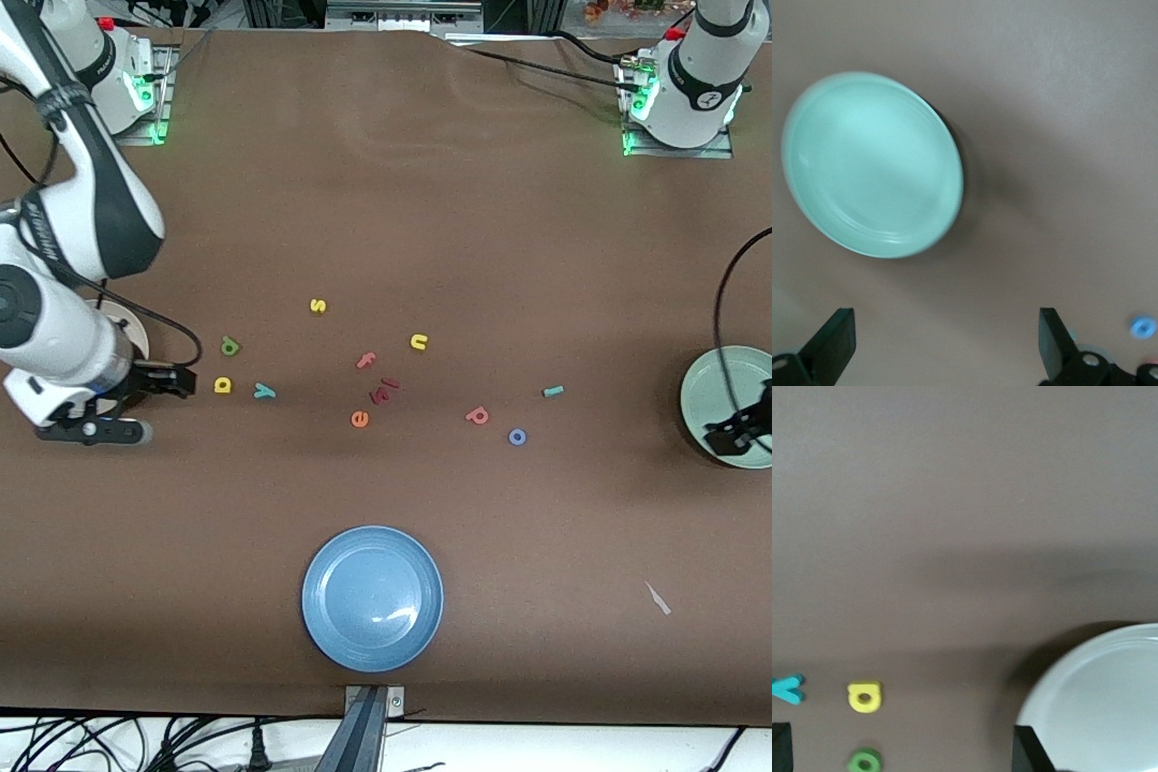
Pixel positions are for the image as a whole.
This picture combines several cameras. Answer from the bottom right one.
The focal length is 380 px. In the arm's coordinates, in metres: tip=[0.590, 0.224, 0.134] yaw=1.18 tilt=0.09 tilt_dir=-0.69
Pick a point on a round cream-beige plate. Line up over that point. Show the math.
Round cream-beige plate: at (1146, 703)
Going straight down, the gripper lands at: (919, 636)
Offset right in the picture ≈ 0.181 m
Offset up in the picture ≈ -0.057 m
Picture right, in the arm's axes = (cos(yaw), sin(yaw)) = (cos(1.18), sin(1.18)) = (0.381, 0.925)
Picture up, in the arm's axes = (-sin(yaw), cos(yaw)) = (-0.925, 0.381)
Move = offset right · picture right + offset up · picture up = 0.181 · (0.381, 0.925) + (-0.057) · (-0.925, 0.381) = (0.122, 0.146) m
Target = tip + move = (0.590, 0.224) + (0.122, 0.146) = (0.712, 0.370) m
Length of the move = √(0.122² + 0.146²) = 0.190 m
Lined up before moving (within 0.02 m)? 0.190 ≥ 0.02, so no
